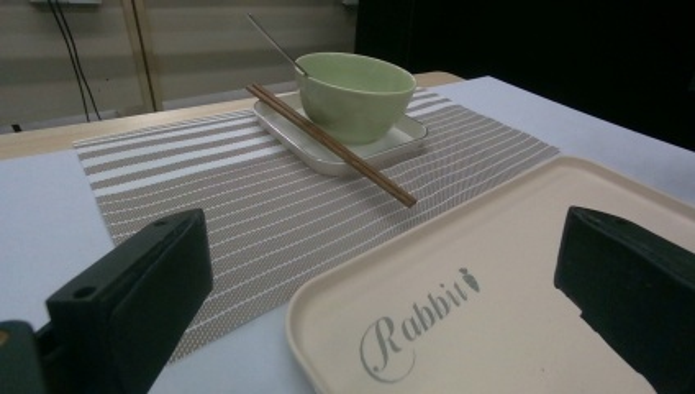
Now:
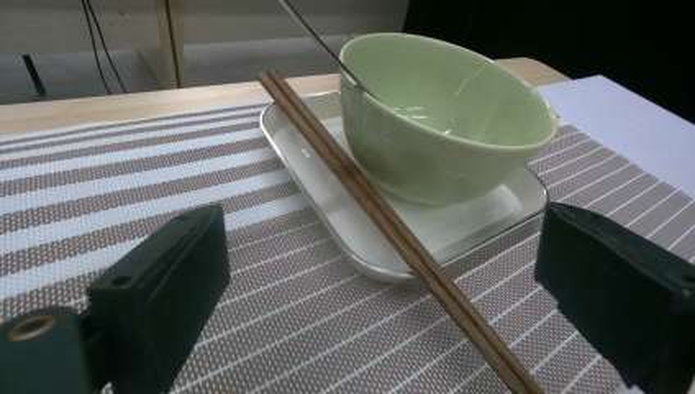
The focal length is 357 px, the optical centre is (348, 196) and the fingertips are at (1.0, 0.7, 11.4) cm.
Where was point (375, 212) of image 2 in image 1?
[324, 140]
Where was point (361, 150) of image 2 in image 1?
[312, 111]
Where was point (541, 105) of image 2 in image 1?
[409, 78]
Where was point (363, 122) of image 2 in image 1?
[310, 94]
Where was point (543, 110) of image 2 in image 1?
[408, 77]
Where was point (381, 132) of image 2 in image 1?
[320, 96]
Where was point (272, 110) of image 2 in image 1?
[258, 104]
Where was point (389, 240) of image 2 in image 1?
[331, 149]
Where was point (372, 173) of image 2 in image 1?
[322, 126]
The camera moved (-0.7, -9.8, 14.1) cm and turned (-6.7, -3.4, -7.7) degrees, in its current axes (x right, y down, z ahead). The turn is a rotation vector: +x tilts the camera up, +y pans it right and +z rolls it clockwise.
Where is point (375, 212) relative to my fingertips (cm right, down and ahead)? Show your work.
Same point in image 1: (324, 140)
Lens distortion: small
With the camera's turn undone = (324, 140) rotated by (6.7, 3.4, 7.7) degrees = (356, 95)
Parallax in y = 95 - 212 = -117 px
Pixels from centre = 95 - 196 = -101 px
Depth = (focal length * move down - pixels from centre * move ahead) / parallax = (357 * (-9.8) - (-101) * 14.1) / (-117) = (-3498.6 - (-1424.1)) / (-117) = -2074.5 / (-117) = 17.7 cm
Right of the camera = (x - centre x) * depth / focal length = (375 - 348) * 17.7 / 357 = 1.3 cm
Down from the camera = (y - centre y) * depth / focal length = (212 - 196) * 17.7 / 357 = 0.8 cm
Offset = (right, down, depth) - fingertips = (1.3, 0.8, 17.7) - (1.0, 0.7, 11.4) = (0.3, 0.1, 6.3) cm
If I closed now, would that point be between the fingertips? no
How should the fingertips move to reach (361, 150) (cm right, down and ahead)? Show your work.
Same point in image 1: (312, 111)
Lens distortion: small
With the camera's turn undone = (312, 111) rotated by (6.7, 3.4, 7.7) degrees = (347, 63)
Parallax in y = 63 - 150 = -87 px
Pixels from centre = 63 - 196 = -133 px
Depth = (focal length * move down - pixels from centre * move ahead) / parallax = (357 * (-9.8) - (-133) * 14.1) / (-87) = (-3498.6 - (-1875.3)) / (-87) = -1623.3 / (-87) = 18.7 cm
Right of the camera = (x - centre x) * depth / focal length = (361 - 348) * 18.7 / 357 = 0.7 cm
Down from the camera = (y - centre y) * depth / focal length = (150 - 196) * 18.7 / 357 = -2.4 cm
Offset = (right, down, depth) - fingertips = (0.7, -2.4, 18.7) - (1.0, 0.7, 11.4) = (-0.3, -3.1, 7.3) cm
If I closed now, would that point be between the fingertips? no
